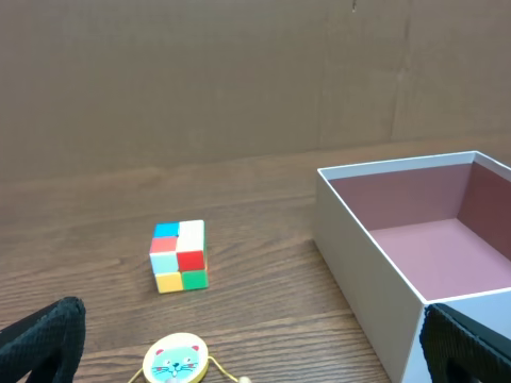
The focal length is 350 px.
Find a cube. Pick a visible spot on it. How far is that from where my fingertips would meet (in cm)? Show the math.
Where the fingertips would meet: pixel (251, 315), depth ≈ 9.5 cm
Cube: pixel (177, 245), depth ≈ 32.3 cm
Ahead = object depth - fingertip depth = 32.3 - 9.5 = 22.8 cm
Right of the fingertips ≈ -7.2 cm
Down from the fingertips ≈ 1.5 cm
Distance = sqrt(ahead^2 + right^2 + down^2) = sqrt(22.8^2 + (-7.2)^2 + 1.5^2) = 24.0 cm
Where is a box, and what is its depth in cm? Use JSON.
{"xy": [442, 230], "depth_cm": 41.1}
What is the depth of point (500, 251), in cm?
37.1
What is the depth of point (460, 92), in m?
0.64
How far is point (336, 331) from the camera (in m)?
0.29
